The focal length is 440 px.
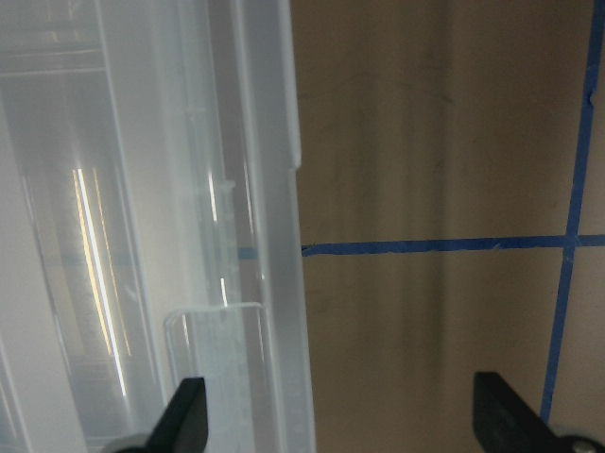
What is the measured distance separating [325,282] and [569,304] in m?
0.214

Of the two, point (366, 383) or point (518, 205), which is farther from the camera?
point (366, 383)

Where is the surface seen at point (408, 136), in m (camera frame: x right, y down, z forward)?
(0.078, -0.067, 0.337)

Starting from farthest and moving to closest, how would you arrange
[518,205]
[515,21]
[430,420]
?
[430,420], [518,205], [515,21]

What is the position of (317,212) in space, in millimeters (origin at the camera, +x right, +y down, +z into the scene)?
(7, -9, 350)

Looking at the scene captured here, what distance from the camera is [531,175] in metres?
0.348

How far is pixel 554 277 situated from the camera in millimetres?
372

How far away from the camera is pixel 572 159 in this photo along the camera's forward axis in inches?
13.63

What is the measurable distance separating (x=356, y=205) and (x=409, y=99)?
9.0 centimetres

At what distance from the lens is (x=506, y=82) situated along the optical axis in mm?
329

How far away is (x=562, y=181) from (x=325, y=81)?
20.7 centimetres

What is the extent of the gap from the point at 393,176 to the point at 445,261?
86 millimetres

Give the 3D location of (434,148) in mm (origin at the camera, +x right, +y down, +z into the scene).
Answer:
(98, -58, 340)

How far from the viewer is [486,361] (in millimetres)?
391

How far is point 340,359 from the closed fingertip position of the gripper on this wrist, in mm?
233

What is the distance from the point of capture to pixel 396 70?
32.4 cm

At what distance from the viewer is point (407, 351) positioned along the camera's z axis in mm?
386

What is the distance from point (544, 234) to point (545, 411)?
17.5 cm

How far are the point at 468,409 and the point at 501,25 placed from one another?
1.080 feet

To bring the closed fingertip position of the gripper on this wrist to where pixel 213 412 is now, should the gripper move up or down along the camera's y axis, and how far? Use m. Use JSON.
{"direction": "down", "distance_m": 0.041}

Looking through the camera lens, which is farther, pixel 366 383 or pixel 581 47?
pixel 366 383

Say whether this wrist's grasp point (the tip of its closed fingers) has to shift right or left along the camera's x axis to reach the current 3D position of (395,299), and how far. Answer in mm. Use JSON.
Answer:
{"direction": "right", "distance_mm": 64}

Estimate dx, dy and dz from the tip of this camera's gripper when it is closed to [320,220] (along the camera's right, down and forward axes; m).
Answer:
(-0.001, -0.063, 0.192)

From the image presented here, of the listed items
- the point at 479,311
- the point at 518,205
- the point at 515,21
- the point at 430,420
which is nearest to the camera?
the point at 515,21

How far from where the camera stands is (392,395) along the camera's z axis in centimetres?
39.7

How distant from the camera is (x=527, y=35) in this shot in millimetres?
321

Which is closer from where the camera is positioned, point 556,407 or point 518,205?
point 518,205
